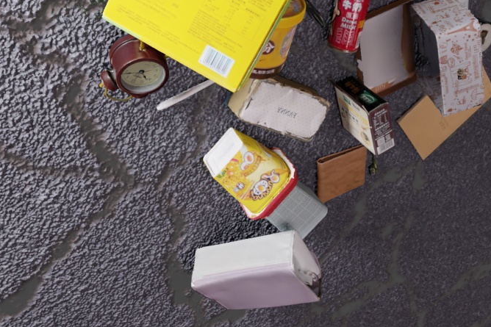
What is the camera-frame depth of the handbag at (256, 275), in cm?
121.6
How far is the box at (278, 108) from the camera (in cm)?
112.5
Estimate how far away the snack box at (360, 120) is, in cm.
118.7
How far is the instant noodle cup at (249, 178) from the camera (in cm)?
113.6
